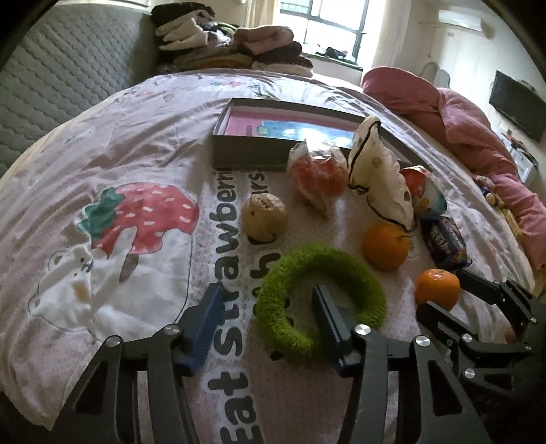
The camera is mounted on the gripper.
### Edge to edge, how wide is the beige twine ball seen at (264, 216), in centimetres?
3.2 centimetres

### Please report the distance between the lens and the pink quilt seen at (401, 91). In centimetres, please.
63.9 centimetres

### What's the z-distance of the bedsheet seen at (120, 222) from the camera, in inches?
5.4 inches

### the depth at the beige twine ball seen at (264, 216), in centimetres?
13.9 centimetres

